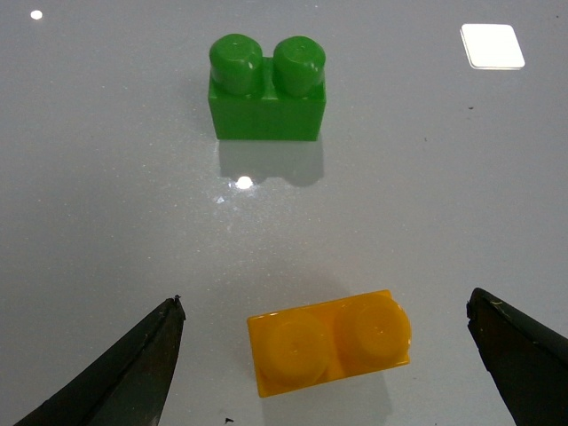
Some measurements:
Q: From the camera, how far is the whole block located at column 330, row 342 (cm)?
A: 13.3cm.
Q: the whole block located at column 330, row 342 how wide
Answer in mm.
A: 30mm.
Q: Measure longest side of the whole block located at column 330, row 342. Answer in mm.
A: 60mm.
